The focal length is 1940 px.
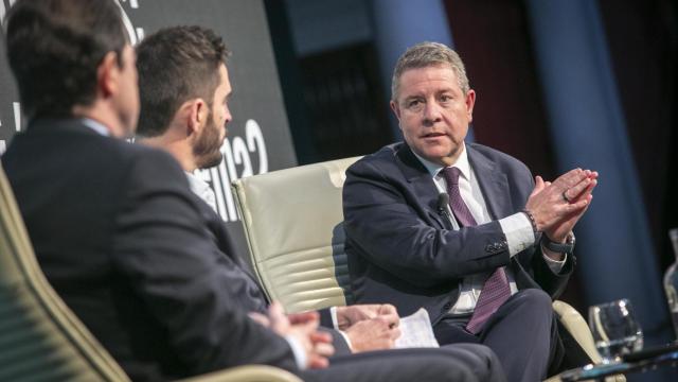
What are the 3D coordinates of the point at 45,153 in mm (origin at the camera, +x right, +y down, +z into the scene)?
(-453, -58, 2982)

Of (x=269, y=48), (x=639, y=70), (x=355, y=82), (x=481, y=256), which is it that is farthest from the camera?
(x=355, y=82)

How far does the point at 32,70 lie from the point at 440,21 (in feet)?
24.1

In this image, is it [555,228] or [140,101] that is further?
[555,228]

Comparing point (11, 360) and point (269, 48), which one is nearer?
point (11, 360)

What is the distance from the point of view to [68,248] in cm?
286

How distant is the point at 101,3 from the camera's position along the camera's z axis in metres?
3.12

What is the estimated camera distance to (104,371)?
2.70 meters

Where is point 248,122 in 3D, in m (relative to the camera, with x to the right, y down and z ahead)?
(-0.41, -0.31, 8.73)

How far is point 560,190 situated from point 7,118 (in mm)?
1669

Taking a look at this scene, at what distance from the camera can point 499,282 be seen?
563 centimetres

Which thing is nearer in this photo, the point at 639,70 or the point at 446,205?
the point at 446,205

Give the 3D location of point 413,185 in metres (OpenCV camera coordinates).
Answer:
(0.23, -0.02, 5.85)

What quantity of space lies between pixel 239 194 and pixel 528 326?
1427mm

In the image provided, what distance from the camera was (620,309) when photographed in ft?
13.3

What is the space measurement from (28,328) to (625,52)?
12015 mm

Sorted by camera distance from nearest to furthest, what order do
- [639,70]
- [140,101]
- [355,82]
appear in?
[140,101], [639,70], [355,82]

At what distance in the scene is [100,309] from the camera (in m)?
2.92

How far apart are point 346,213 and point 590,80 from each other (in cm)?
712

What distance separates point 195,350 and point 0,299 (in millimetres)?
375

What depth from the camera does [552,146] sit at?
1414cm

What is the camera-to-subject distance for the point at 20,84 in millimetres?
3111

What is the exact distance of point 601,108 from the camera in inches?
504
